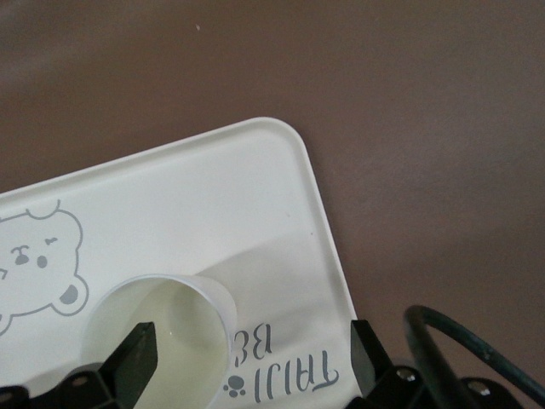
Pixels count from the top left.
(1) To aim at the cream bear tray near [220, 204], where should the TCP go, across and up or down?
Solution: The horizontal and vertical correction to target the cream bear tray is 3.0 centimeters to the left and 5.0 centimeters up.
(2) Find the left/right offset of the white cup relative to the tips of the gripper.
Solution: The sideways correction needed to align the end effector with the white cup is 5.0 centimeters to the left.
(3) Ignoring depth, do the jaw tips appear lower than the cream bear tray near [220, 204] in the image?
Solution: Yes.
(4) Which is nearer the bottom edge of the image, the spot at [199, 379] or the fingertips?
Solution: The spot at [199, 379] is nearer the bottom of the image than the fingertips.
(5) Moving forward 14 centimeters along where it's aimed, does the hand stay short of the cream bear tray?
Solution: no
